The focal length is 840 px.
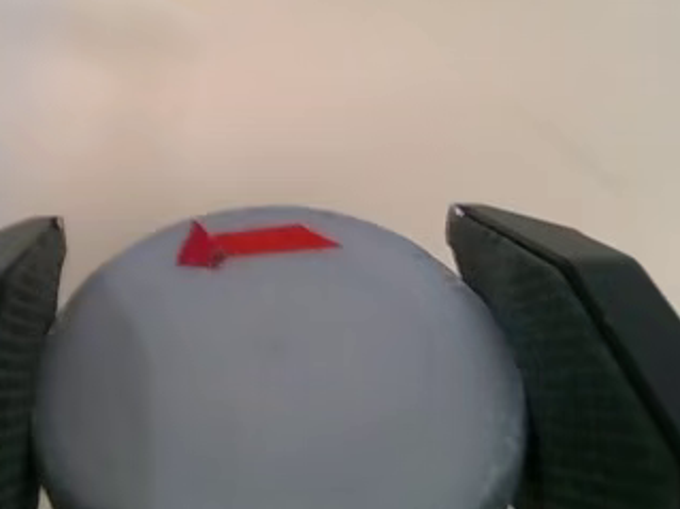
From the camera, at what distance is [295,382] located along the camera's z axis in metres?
0.079

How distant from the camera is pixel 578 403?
0.245 feet

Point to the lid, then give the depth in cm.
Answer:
(282,422), 7.5 cm

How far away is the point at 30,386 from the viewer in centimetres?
7.8

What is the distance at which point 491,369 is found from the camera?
0.274 feet

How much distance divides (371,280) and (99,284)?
1.14 inches

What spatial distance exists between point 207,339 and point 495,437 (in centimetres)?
2.8

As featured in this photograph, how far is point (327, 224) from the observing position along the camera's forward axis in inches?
3.78

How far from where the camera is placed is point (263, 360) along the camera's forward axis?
0.264ft

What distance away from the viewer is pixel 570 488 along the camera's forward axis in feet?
0.251

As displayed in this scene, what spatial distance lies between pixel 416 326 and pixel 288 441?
1.9 centimetres

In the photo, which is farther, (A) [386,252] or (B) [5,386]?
(A) [386,252]

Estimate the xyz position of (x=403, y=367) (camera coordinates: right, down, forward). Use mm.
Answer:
(6, 10, 81)

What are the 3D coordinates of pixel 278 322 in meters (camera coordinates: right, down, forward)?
(-0.006, 0.007, 0.084)

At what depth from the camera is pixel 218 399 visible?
77 millimetres
